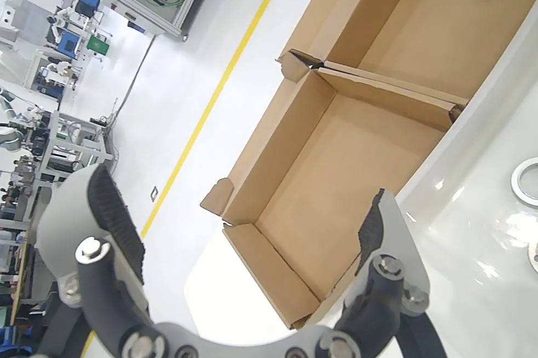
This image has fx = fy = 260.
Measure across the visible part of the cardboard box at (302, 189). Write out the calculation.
True size: about 32.8 cm
Edge pixels: (250, 271), (376, 77)
Size in the image = sqrt((376 - 250)^2 + (271 - 77)^2) = 231 px
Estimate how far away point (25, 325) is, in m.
3.149
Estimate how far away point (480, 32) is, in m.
0.305
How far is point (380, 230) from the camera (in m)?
0.098
